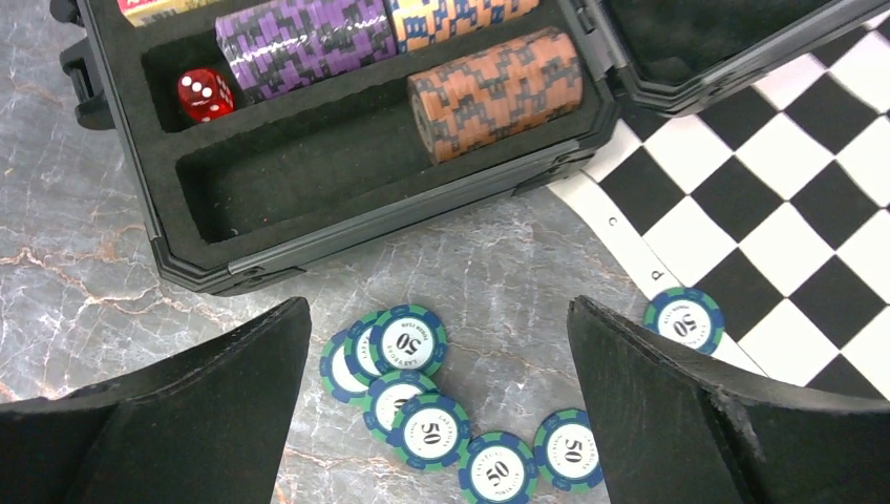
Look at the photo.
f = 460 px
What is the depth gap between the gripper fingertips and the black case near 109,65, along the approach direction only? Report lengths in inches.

About 4.1 inches.

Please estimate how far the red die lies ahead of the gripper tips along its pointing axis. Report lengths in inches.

About 3.9 inches.

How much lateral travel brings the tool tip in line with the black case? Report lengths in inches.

Left: 5.6 inches.

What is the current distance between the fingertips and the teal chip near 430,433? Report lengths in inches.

About 4.1 inches.

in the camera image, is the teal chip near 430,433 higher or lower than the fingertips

Lower.

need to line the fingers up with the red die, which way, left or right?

Left.

